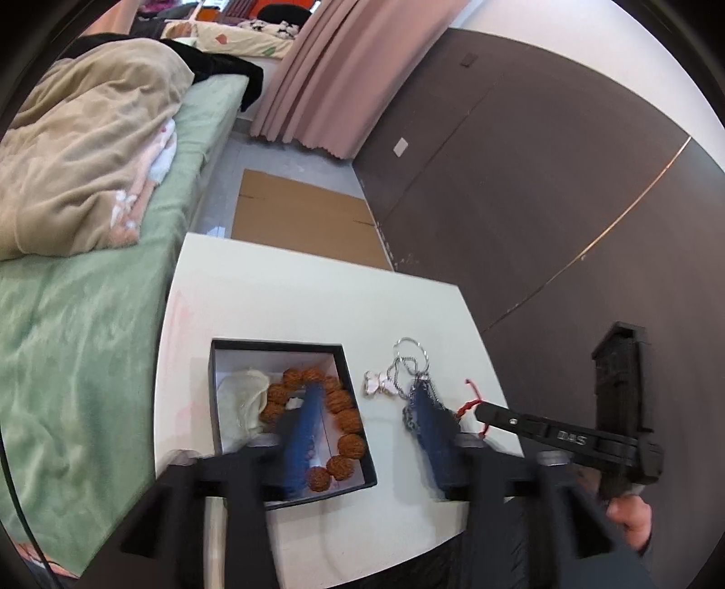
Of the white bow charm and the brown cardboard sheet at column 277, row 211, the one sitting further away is the brown cardboard sheet.
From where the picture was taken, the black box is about 18.3 cm away.
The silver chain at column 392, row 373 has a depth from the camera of 30.8 cm.
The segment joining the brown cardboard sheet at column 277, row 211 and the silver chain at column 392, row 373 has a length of 96.9 cm.
